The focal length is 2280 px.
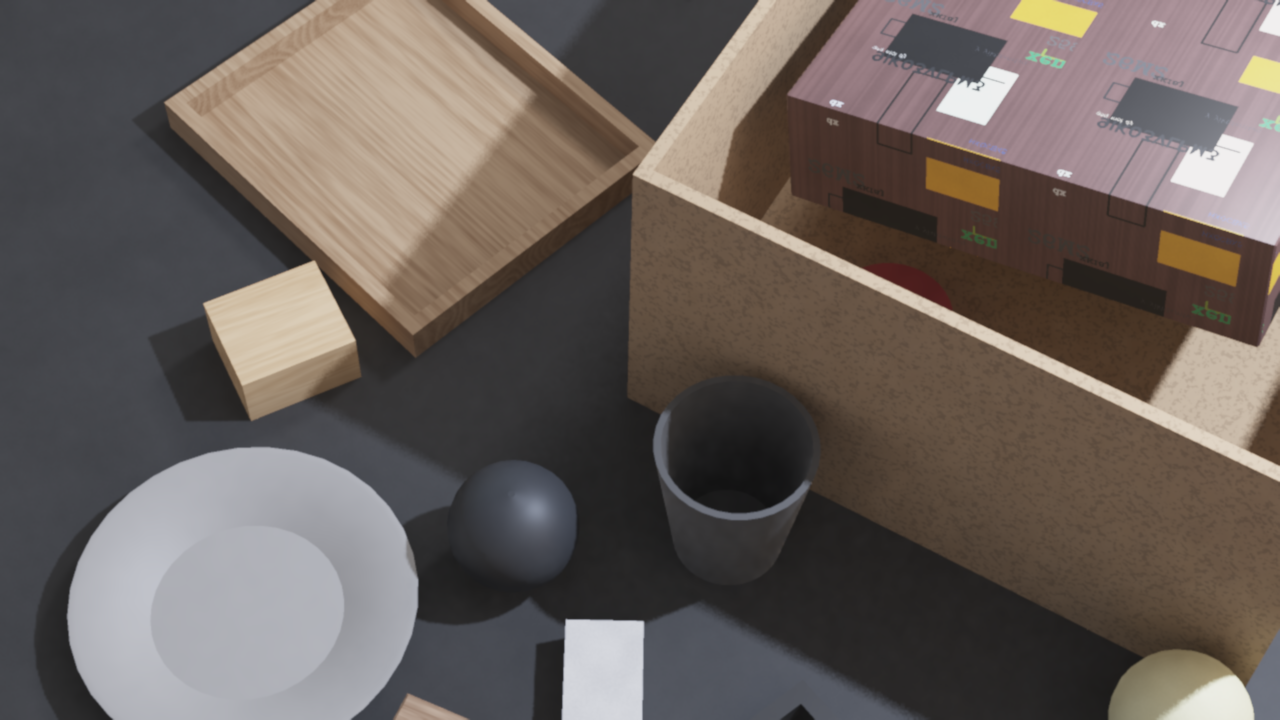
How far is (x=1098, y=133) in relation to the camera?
0.930 metres

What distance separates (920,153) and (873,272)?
0.415 feet

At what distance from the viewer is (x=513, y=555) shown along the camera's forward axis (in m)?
0.955

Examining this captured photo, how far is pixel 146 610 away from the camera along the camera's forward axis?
0.983m

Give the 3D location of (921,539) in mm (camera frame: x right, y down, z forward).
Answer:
(124, 79, 1008)

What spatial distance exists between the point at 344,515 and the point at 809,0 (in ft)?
0.999

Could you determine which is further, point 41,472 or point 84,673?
point 41,472

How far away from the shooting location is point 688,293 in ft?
3.126

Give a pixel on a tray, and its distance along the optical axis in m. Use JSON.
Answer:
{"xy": [412, 151], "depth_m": 1.120}

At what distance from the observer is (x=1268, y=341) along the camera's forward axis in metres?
1.069

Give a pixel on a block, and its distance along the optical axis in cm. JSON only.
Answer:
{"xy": [283, 340], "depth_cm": 102.7}

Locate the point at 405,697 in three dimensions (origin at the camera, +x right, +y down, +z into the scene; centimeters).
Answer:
(-9.7, 13.9, 94.4)

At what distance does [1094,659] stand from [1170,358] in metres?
0.160

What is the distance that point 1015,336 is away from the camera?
3.504 ft

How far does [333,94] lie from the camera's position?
113.8cm

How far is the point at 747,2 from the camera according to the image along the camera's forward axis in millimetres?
1179

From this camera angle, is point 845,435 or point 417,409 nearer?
point 845,435

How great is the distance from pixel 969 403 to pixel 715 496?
15.5 centimetres

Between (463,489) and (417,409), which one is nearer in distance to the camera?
(463,489)
